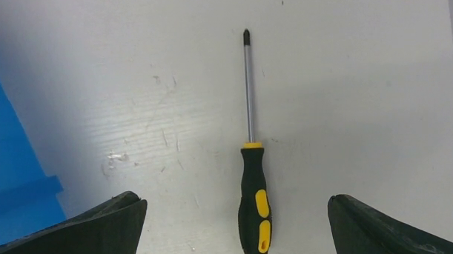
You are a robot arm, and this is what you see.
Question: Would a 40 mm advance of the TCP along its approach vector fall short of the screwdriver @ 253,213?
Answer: Yes.

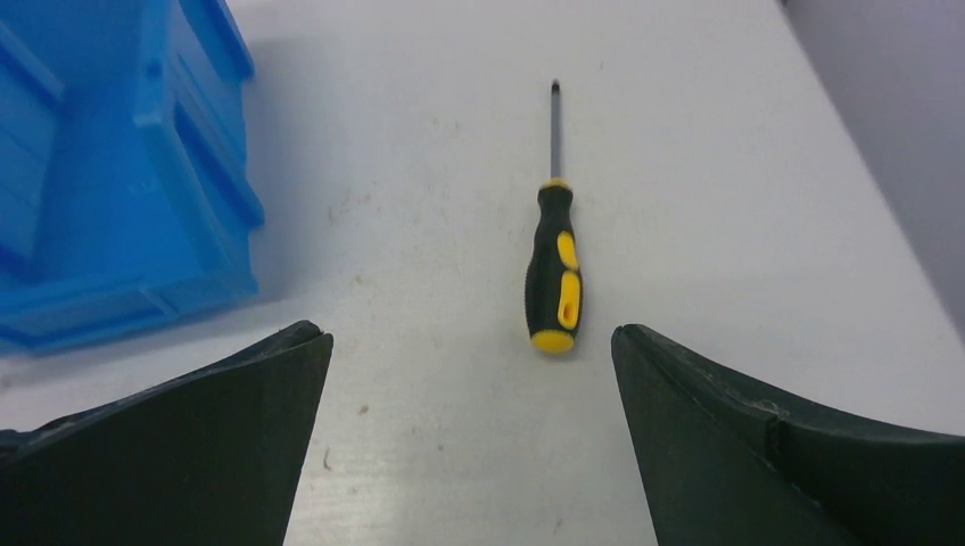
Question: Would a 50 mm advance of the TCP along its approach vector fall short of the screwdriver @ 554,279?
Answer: Yes.

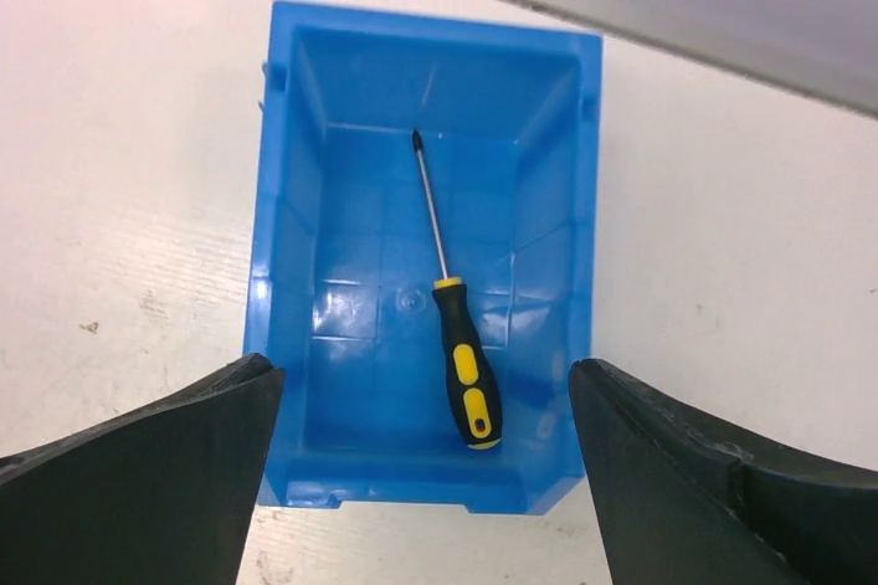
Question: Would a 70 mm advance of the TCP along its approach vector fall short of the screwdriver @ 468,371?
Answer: Yes.

